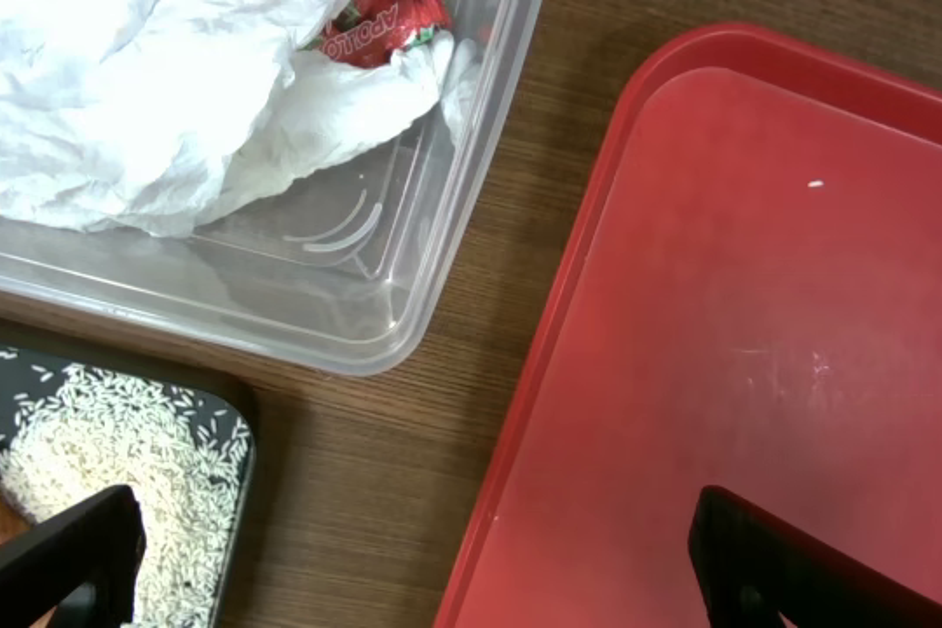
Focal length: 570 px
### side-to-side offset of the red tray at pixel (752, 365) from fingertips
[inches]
Maybe 6.3 inches to the right.

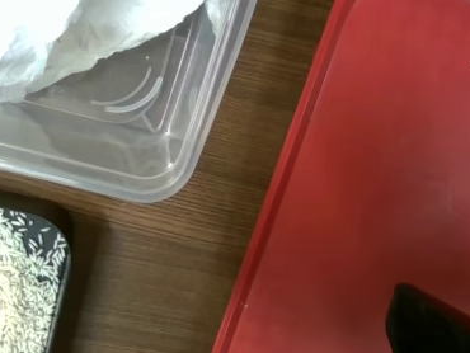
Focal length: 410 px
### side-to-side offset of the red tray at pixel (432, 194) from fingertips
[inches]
Maybe 6.3 inches to the right.

